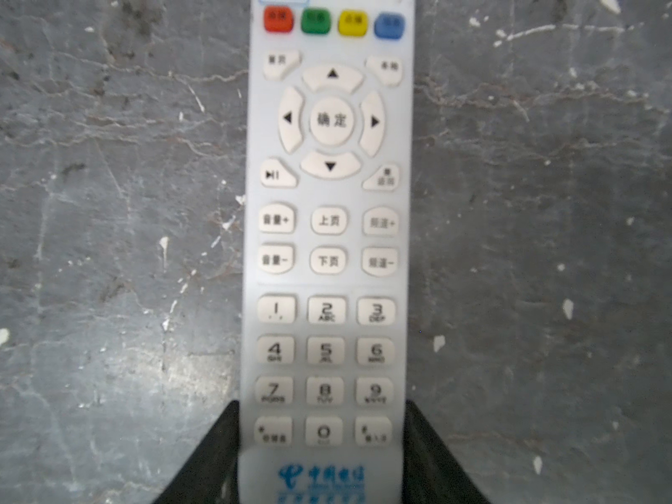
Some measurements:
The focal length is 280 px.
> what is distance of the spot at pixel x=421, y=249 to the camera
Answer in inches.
Approximately 4.1 inches
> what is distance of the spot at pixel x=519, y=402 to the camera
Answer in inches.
Approximately 4.3 inches
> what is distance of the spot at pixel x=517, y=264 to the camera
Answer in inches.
Approximately 4.3 inches
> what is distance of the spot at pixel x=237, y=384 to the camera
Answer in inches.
Approximately 3.9 inches
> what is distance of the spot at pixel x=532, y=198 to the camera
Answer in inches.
Approximately 4.3 inches
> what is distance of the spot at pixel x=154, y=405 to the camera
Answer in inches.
Approximately 3.9 inches
